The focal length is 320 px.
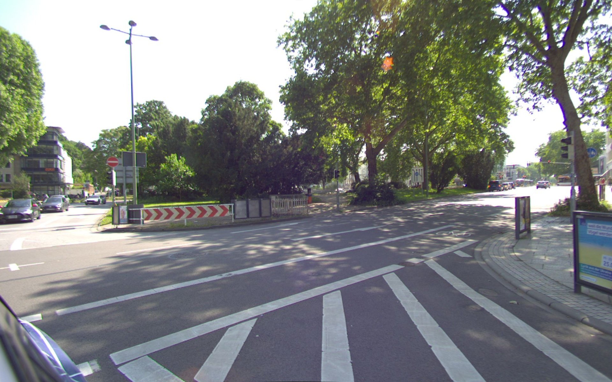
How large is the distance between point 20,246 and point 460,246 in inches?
516

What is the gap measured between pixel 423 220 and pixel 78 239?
13.7 m

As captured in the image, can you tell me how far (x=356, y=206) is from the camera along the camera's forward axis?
2469 centimetres

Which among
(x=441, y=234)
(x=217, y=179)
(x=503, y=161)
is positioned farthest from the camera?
(x=503, y=161)

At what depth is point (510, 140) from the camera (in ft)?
138

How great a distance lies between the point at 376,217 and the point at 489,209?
777cm

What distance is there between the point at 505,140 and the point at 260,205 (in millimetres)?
39780

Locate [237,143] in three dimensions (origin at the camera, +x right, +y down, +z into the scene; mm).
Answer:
(-5255, -3760, 26217)

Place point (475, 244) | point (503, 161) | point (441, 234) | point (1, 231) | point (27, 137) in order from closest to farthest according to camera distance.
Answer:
point (475, 244), point (441, 234), point (1, 231), point (27, 137), point (503, 161)

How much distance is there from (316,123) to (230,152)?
7.80 meters

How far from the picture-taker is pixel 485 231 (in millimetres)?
10291

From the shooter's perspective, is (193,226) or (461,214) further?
(461,214)

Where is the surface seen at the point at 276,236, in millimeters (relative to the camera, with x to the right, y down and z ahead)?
(-770, 1413, 9898)

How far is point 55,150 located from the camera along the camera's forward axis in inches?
3148

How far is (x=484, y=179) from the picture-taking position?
59.6m

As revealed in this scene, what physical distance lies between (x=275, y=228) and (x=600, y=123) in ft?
64.5

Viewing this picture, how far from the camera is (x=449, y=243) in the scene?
8.35 m

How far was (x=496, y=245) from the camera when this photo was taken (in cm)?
779

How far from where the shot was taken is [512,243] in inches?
312

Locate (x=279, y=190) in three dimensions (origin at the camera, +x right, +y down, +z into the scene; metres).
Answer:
(-2.00, 0.03, 28.95)

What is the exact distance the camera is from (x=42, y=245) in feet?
33.3

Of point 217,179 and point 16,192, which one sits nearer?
point 217,179

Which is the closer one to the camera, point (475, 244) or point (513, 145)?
point (475, 244)
